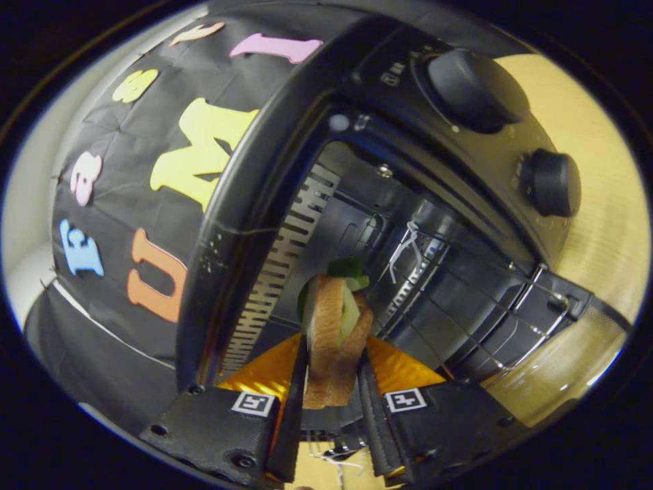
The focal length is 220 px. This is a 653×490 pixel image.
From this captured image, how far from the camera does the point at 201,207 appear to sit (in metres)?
0.50

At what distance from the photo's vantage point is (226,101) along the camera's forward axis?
1.427 feet

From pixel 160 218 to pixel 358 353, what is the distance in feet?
2.15

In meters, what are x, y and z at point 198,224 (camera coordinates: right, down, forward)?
(-0.333, -0.063, 0.511)

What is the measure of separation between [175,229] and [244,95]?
459 millimetres

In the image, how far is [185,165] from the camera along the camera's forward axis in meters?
0.48

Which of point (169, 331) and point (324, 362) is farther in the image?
point (169, 331)

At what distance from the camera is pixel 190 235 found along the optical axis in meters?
0.52

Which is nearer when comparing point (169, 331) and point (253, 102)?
point (253, 102)

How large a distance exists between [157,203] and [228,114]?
0.35m

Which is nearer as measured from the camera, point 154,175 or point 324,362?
point 324,362

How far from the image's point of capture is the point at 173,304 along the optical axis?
1.815 ft

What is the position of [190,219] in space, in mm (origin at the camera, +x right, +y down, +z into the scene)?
(-358, -81, 509)

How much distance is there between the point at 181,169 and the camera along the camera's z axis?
481mm

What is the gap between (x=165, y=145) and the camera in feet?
1.52

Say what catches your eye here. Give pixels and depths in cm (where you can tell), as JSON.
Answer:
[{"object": "light wooden tabletop", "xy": [601, 224]}, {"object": "toaster oven", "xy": [431, 224]}, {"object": "sandwich", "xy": [333, 337], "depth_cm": 11.0}, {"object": "bigger knob", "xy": [475, 88]}, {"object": "slotted side wall", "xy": [281, 272]}, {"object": "wire rack", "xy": [499, 306]}]

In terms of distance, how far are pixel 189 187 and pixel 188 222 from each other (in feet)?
0.35

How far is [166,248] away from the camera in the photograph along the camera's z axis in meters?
0.52
